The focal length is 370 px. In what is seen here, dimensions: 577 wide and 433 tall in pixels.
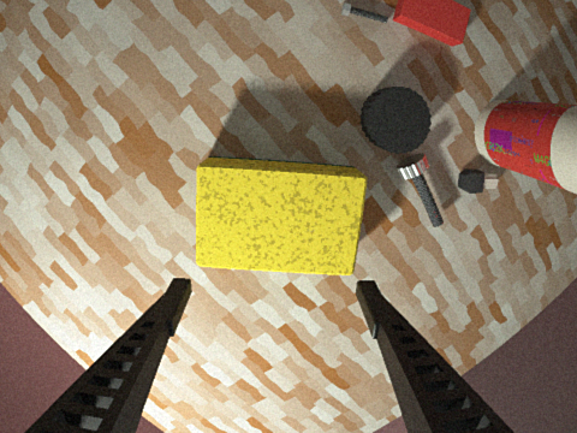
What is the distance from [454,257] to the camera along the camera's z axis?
0.986ft

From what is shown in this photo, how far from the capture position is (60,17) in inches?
8.94

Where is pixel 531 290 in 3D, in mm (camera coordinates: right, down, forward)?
(248, 75, 317)

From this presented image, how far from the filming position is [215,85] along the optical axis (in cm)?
25.3

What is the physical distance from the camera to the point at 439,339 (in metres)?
0.326

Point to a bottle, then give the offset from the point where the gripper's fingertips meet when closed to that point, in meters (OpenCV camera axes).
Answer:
[569, 148], offset (0.161, -0.066, 0.014)

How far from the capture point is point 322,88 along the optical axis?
0.841ft

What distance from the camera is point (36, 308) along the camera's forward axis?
0.988 feet

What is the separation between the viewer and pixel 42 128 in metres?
0.253

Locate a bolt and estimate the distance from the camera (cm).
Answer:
[415, 171], 25.3 cm

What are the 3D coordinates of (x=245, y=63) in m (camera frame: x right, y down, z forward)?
(-0.030, -0.110, 0.249)

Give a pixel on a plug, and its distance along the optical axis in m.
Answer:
(476, 181), 0.266 m

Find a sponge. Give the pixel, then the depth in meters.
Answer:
(278, 215), 0.243 meters

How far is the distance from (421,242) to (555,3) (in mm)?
258

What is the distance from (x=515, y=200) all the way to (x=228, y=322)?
0.903 ft

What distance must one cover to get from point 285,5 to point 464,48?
14.3cm

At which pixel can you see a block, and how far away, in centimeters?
(434, 18), 22.5 centimeters

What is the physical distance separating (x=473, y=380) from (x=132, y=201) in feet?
1.888

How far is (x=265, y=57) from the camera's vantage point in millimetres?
248

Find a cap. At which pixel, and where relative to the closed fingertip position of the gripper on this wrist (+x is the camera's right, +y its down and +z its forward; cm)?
[396, 119], offset (8.0, -9.5, 9.3)
